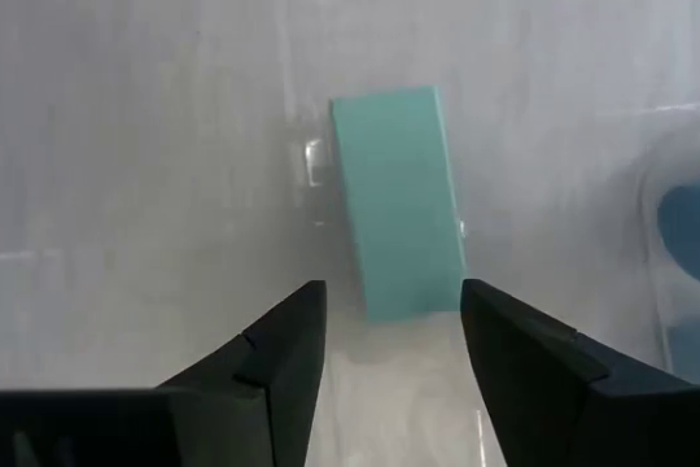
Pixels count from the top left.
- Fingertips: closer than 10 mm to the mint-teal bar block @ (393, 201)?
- no
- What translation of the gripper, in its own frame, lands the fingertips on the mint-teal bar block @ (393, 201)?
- left by 3 mm, up by 24 mm and forward by 14 mm
